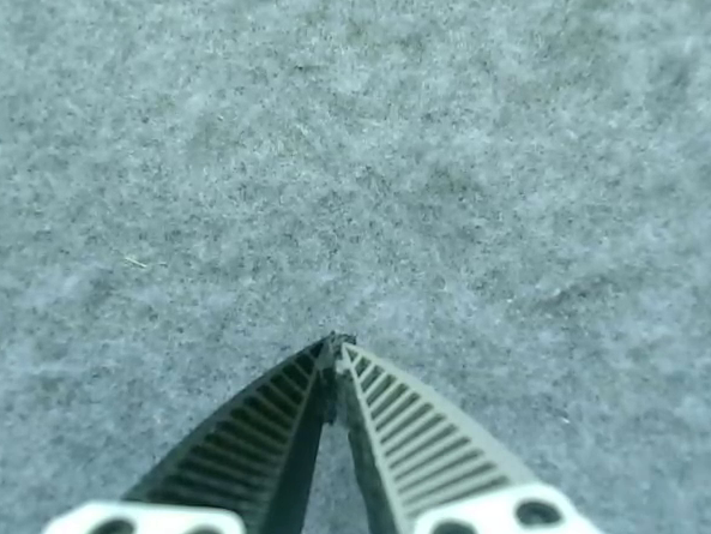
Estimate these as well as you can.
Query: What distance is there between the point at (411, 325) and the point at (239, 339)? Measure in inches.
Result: 1.8
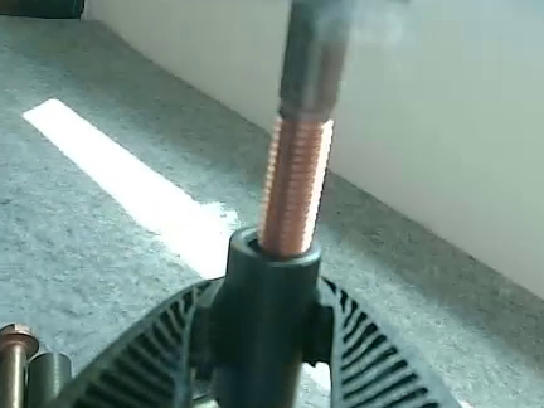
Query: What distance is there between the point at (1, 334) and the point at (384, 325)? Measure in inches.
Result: 8.6
